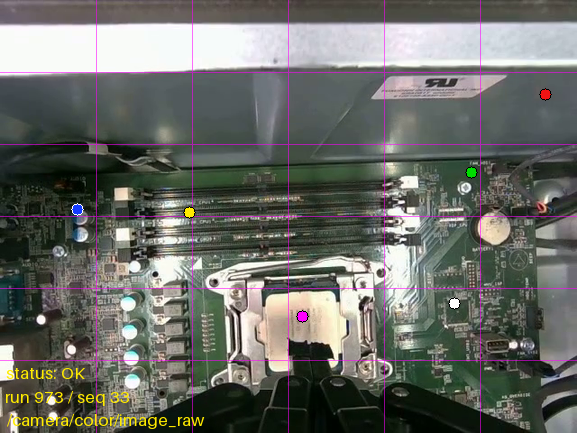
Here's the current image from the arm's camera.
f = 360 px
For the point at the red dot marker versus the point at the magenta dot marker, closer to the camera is the point at the red dot marker.
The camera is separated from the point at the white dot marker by 21.0 cm.
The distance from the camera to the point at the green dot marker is 21.0 cm.
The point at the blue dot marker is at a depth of 19.5 cm.
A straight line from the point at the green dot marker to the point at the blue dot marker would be 22.6 cm long.
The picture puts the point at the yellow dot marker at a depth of 19.7 cm.
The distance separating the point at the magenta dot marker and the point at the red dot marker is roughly 14.5 cm.
